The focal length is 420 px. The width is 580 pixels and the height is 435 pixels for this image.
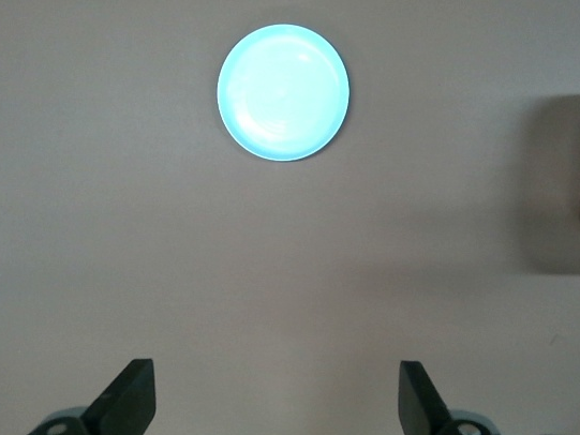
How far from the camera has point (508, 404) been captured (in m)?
0.634

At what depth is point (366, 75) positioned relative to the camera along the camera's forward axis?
0.588 meters

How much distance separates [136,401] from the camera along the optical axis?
5.39 inches

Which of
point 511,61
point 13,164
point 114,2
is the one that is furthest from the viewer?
point 13,164

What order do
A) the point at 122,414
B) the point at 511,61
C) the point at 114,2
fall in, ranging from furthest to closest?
1. the point at 114,2
2. the point at 511,61
3. the point at 122,414

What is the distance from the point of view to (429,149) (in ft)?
1.946

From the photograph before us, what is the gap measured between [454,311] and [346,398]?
0.219 meters

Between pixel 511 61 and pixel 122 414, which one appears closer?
pixel 122 414

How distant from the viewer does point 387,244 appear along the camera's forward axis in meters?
0.617

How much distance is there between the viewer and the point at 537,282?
0.604 metres

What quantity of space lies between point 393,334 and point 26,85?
0.673 m

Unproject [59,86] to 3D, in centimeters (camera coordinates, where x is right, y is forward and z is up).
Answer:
(-34.2, 62.9, 19.5)

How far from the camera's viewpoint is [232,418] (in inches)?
26.69

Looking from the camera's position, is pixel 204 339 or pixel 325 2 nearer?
pixel 325 2

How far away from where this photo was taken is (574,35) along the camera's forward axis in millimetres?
556

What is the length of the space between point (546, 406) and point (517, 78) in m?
0.502

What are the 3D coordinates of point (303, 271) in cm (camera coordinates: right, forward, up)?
(2.2, 63.4, -8.3)

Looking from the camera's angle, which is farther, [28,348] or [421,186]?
[28,348]

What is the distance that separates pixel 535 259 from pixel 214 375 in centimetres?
52.8

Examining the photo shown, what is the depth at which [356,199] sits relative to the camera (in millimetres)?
612

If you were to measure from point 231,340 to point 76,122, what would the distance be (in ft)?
1.338

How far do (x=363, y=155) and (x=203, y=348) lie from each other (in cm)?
39.4

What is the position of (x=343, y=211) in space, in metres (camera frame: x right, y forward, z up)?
(0.080, 0.616, 0.008)
